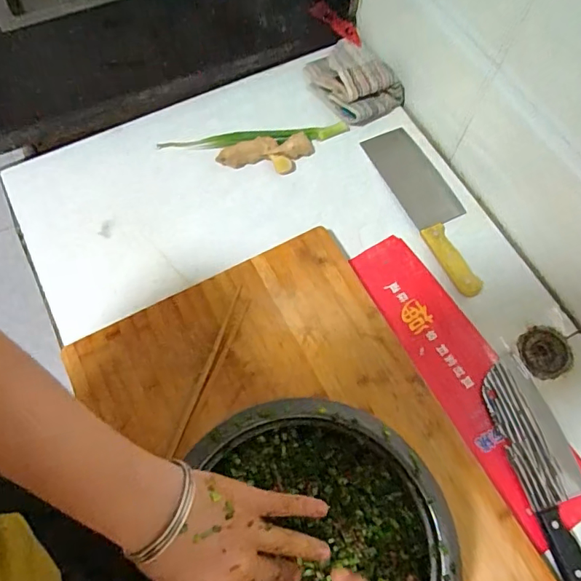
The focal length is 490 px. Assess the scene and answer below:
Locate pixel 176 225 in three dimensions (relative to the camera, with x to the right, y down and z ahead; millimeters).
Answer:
(-164, -94, 697)

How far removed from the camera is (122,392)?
57.4cm

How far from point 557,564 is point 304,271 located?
433 millimetres

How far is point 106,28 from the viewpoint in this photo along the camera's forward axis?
850 millimetres

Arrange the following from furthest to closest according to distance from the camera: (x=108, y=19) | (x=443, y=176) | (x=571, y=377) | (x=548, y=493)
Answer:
(x=108, y=19), (x=443, y=176), (x=571, y=377), (x=548, y=493)

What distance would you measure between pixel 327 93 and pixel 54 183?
439 millimetres

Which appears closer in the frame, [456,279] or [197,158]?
[456,279]

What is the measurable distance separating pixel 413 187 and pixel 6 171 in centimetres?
62.0

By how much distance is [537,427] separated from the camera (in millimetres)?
586

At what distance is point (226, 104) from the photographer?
787 millimetres

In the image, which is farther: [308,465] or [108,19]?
[108,19]

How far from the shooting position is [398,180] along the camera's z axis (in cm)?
76.3

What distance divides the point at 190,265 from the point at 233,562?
43.3cm

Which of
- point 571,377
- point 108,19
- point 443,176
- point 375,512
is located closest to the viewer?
point 375,512

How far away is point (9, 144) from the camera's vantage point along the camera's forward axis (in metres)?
0.693

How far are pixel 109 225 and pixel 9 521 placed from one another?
0.420 m

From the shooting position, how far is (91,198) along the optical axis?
0.716m

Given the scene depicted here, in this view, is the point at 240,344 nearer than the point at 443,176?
Yes

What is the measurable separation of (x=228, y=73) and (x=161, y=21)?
193mm

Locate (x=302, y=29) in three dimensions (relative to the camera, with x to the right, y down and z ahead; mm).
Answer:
(21, -449, 835)

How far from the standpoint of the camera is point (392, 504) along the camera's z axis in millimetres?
457

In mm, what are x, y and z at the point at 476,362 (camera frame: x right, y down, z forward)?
(236, 92, 617)

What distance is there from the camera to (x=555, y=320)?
64.4 cm
